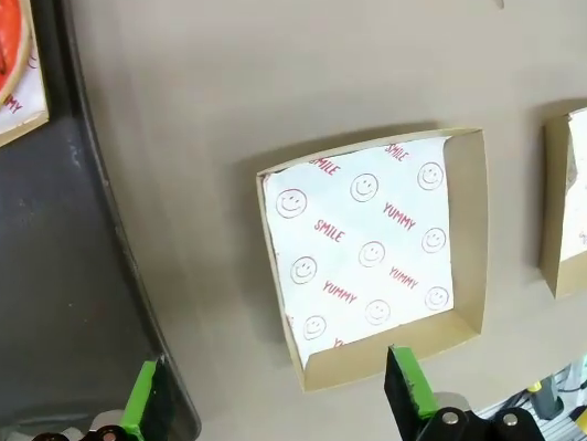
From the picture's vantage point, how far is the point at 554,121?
23.6 centimetres

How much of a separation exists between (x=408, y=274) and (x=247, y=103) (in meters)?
0.153

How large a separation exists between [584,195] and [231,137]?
0.948 feet

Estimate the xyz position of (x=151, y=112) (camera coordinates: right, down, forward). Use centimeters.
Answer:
(-7.7, -5.9, 20.3)

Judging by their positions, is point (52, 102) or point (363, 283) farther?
point (363, 283)

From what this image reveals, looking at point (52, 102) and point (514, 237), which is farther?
point (514, 237)

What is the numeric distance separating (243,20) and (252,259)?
0.138 m

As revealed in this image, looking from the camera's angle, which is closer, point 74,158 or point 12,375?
point 74,158

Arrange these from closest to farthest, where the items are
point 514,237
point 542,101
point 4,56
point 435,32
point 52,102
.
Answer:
point 4,56
point 52,102
point 435,32
point 542,101
point 514,237

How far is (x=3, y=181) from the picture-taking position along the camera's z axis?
18.9 centimetres

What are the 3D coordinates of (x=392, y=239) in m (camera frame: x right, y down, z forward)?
(0.063, 0.012, 0.252)

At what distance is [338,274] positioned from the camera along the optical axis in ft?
0.828

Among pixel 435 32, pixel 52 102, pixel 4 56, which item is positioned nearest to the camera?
pixel 4 56

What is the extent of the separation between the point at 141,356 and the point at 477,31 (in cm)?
30.6

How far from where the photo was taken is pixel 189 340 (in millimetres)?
246

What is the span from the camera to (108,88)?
0.637ft

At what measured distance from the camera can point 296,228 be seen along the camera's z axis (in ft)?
0.767

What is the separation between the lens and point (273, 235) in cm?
22.8

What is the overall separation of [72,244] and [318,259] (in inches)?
5.87

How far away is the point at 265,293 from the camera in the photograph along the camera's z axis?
0.810 ft

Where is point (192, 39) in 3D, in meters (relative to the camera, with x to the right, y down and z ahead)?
(-0.054, -0.098, 0.196)

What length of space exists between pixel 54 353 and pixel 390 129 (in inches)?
10.29

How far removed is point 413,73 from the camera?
225 millimetres
